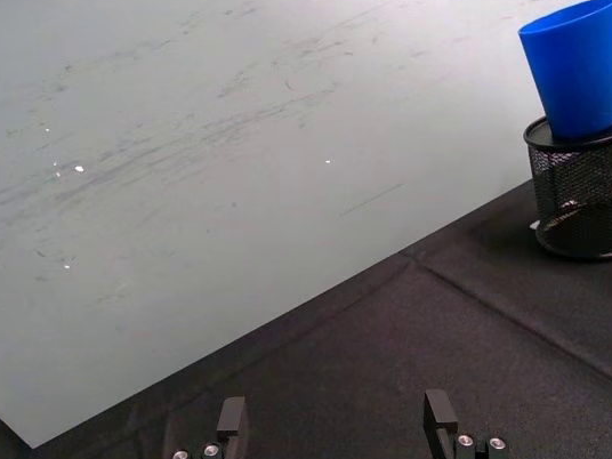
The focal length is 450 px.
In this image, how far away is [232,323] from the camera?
2.439 ft

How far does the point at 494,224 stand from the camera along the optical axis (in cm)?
44.0

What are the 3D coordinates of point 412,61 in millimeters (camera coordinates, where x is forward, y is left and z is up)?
(687, -164, 259)

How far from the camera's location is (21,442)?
0.69 meters

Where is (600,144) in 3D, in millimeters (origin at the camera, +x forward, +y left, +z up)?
(298, -200, 58)

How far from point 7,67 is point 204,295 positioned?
39.6cm

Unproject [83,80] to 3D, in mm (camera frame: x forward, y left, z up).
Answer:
(577, 282, 190)

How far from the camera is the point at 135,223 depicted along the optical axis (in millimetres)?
649

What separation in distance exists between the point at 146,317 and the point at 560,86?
0.62 m

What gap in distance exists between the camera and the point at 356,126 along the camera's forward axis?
69.6cm

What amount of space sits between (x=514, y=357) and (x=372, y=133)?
18.91 inches

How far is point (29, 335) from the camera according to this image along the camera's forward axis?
65.6 centimetres

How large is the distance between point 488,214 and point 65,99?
1.740 ft

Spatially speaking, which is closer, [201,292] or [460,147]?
[201,292]

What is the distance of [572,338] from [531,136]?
0.16 meters

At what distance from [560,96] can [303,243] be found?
47.6 cm

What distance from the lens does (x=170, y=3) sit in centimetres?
57.7

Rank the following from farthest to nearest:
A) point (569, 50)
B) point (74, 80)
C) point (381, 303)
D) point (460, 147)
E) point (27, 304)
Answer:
point (460, 147)
point (27, 304)
point (74, 80)
point (381, 303)
point (569, 50)

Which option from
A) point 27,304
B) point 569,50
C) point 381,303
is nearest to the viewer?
point 569,50

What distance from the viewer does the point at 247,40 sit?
0.61 metres

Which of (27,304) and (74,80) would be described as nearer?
(74,80)

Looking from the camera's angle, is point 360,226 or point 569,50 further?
point 360,226

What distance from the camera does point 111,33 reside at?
0.57 meters
